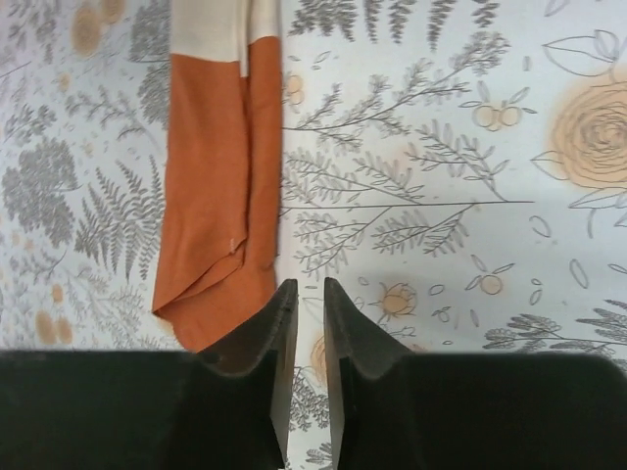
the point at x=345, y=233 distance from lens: 21.4 centimeters
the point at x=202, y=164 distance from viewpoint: 24.4 centimeters
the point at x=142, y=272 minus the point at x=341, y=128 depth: 10.4 centimeters
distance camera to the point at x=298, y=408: 24.7 centimeters
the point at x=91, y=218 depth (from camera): 33.9 centimeters
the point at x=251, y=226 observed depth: 23.0 centimeters
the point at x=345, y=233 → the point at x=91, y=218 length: 24.9 centimeters
